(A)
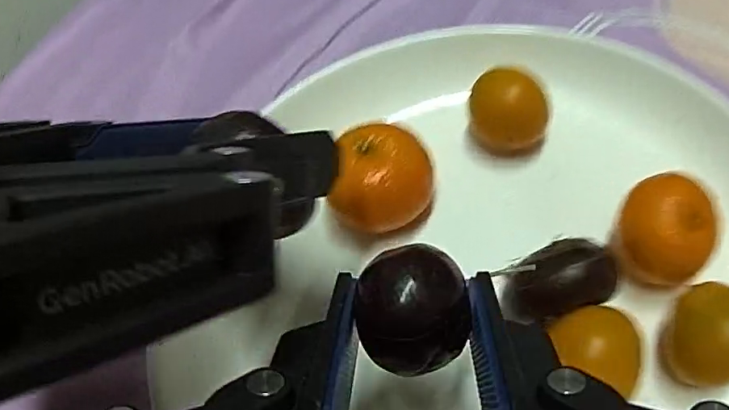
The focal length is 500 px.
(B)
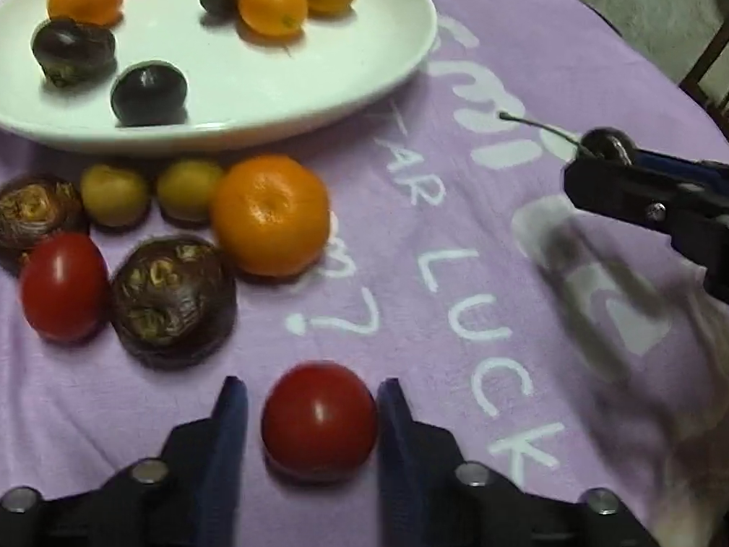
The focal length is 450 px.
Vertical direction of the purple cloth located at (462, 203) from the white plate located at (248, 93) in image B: down
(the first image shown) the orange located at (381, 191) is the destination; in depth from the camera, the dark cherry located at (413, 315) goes farther
